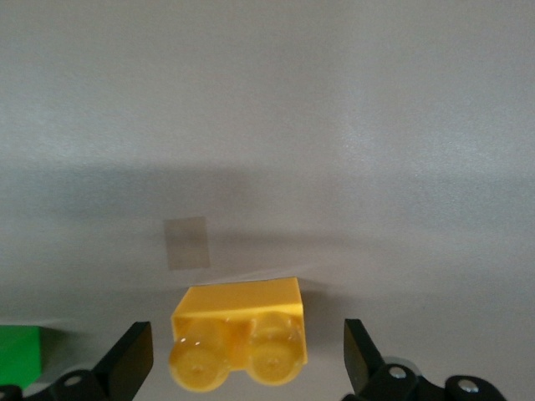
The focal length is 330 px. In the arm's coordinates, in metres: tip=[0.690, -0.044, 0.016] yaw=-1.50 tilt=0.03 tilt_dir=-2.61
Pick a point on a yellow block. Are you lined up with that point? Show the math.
Yellow block: at (240, 335)
Where the gripper would land: (249, 326)
Error right in the picture ~ -0.005 m
Error up in the picture ~ -0.002 m
Picture right, in the arm's axes = (cos(yaw), sin(yaw)) = (cos(-1.50), sin(-1.50)) = (0.071, -0.997)
Picture up, in the arm's axes = (-sin(yaw), cos(yaw)) = (0.997, 0.071)
Move = error right * picture right + error up * picture up = -0.005 * (0.071, -0.997) + (-0.002) * (0.997, 0.071) = (-0.002, 0.005) m
Target = tip + move = (0.690, -0.044) + (-0.002, 0.005) = (0.688, -0.039) m
Distance to move = sqrt((-0.002)**2 + 0.005**2) = 0.005 m
Lined up (within 0.02 m)? 0.005 < 0.02, so yes
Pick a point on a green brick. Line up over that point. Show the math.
Green brick: at (19, 355)
Where the gripper would land: (249, 326)
Error right in the picture ~ -0.127 m
Error up in the picture ~ -0.018 m
Picture right, in the arm's axes = (cos(yaw), sin(yaw)) = (cos(-1.50), sin(-1.50)) = (0.071, -0.997)
Picture up, in the arm's axes = (-sin(yaw), cos(yaw)) = (0.997, 0.071)
Move = error right * picture right + error up * picture up = -0.127 * (0.071, -0.997) + (-0.018) * (0.997, 0.071) = (-0.027, 0.125) m
Target = tip + move = (0.690, -0.044) + (-0.027, 0.125) = (0.663, 0.081) m
Distance to move = sqrt((-0.027)**2 + 0.125**2) = 0.128 m
Lined up to begin with (within 0.02 m)? 0.128 >= 0.02, so no
